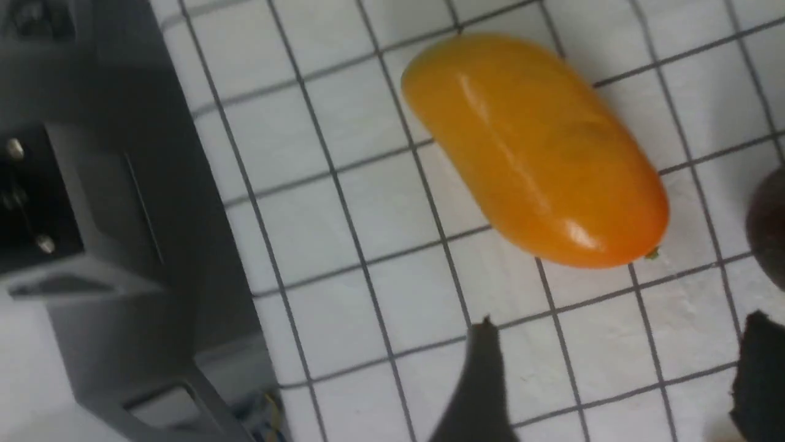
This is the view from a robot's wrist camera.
1. What size is the orange mango along its longest edge?
Options: 170 millimeters | 116 millimeters
116 millimeters
2. What would you say the width of the orange mango is?
Options: 65 millimeters | 96 millimeters | 29 millimeters | 43 millimeters
65 millimeters
